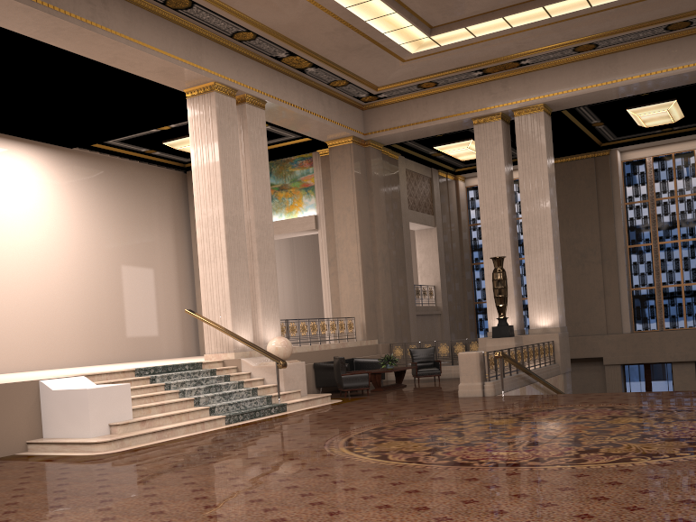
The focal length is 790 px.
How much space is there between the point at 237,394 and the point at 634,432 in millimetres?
7117

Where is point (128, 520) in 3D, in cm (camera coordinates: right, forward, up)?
(-166, 581, -196)

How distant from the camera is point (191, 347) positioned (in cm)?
2287

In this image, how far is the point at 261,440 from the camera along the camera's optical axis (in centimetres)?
1007

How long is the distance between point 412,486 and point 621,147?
20701 millimetres

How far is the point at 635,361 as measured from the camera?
23951 millimetres

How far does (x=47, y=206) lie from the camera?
18.9m

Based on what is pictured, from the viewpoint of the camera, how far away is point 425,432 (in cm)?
982

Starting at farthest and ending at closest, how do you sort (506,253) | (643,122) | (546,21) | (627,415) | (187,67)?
1. (643,122)
2. (506,253)
3. (546,21)
4. (187,67)
5. (627,415)

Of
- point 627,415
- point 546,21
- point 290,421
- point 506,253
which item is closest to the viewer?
point 627,415

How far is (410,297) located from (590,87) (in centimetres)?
765

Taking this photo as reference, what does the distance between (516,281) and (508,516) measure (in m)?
14.8

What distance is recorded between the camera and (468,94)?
786 inches

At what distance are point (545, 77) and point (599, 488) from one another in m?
14.7

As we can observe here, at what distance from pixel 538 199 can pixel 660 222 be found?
7.58 metres

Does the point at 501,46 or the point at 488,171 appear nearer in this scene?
the point at 501,46

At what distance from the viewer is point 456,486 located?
628 cm

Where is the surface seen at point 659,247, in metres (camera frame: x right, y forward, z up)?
(9.55, 24.78, 0.39)

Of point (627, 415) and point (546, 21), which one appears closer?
point (627, 415)

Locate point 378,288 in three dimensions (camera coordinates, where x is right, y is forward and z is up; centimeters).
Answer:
(79, 2103, -72)

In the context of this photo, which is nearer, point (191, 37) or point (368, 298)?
point (191, 37)

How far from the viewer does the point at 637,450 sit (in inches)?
293

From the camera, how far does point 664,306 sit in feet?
80.7
